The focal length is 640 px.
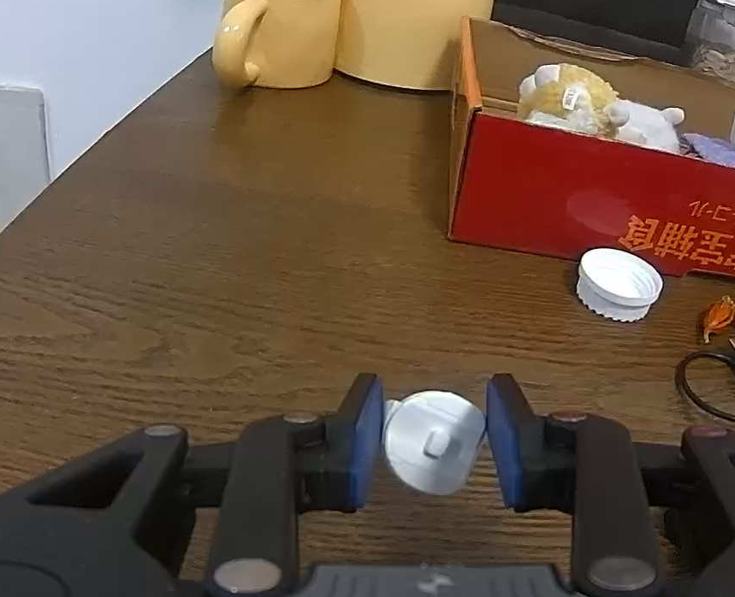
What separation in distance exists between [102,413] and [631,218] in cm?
25.4

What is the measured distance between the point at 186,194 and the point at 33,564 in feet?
0.951

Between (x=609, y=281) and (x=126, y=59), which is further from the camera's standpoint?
(x=126, y=59)

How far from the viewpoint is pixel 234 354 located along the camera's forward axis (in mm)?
240

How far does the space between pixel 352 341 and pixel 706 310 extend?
0.601ft

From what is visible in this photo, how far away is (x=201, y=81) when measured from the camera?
1.557ft

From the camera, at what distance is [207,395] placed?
222 mm

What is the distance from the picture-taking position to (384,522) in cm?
18.8

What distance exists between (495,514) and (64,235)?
232mm

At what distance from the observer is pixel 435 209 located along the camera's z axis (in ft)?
1.144

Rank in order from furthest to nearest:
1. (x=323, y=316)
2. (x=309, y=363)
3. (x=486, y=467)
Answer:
(x=323, y=316) > (x=309, y=363) > (x=486, y=467)

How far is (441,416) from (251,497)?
72mm

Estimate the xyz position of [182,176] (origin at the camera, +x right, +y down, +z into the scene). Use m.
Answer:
(-0.105, -0.067, 0.347)

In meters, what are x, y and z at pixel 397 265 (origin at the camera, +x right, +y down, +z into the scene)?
(0.014, -0.015, 0.300)

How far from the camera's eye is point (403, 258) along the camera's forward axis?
1.004 ft

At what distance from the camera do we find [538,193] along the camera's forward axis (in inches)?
11.67

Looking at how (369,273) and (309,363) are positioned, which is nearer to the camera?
(309,363)

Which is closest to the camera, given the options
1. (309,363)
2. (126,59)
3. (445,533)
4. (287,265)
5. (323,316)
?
(445,533)

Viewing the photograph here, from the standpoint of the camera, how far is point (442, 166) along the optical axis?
39.5 centimetres

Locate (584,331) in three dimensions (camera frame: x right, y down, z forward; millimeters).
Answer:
(96, 16, 273)

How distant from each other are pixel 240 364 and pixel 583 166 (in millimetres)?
179

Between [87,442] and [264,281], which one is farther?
[264,281]

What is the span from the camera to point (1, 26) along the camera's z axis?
30.35 inches
